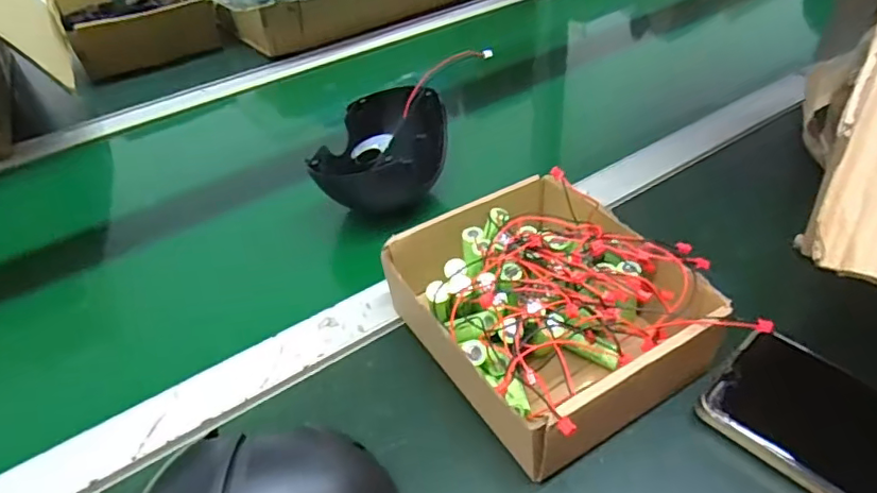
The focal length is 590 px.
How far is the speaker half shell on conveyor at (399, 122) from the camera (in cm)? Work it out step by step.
Edges: (484, 49), (358, 213)
Real size ≈ 17.1 cm
Apparent size = √((484 - 358)² + (213 - 49)²) = 207 px
Distance = focal length · real size / apparent size = 590 · 17.1 / 207 = 48.7 cm
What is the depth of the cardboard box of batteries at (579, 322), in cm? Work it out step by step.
Edges: (463, 396), (691, 245)
Real size ≈ 16.5 cm
Apparent size = √((691 - 463)² + (396 - 245)²) = 273 px
Distance = focal length · real size / apparent size = 590 · 16.5 / 273 = 35.7 cm
